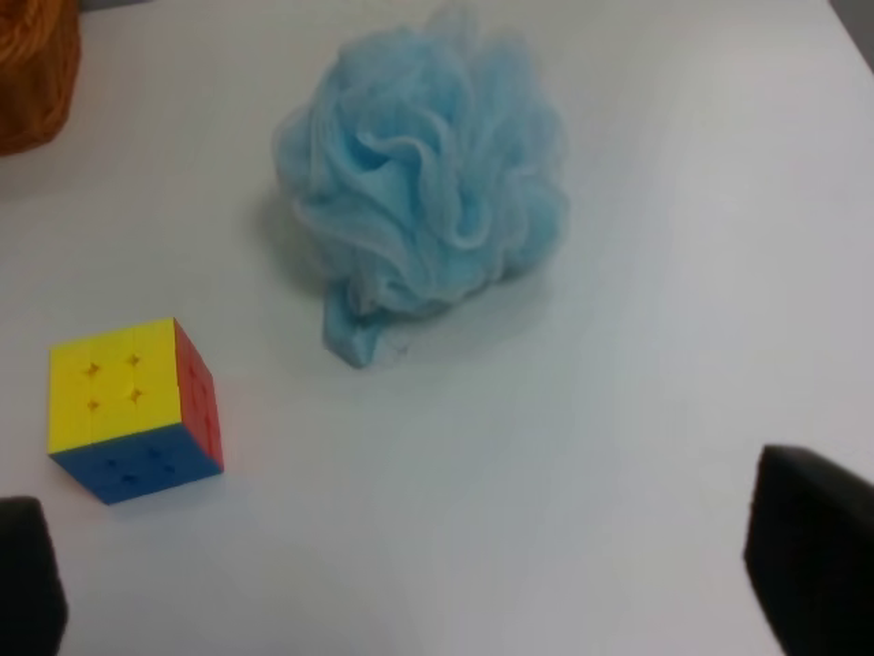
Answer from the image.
Test: the cube width greater than 4 cm? (yes/no)
yes

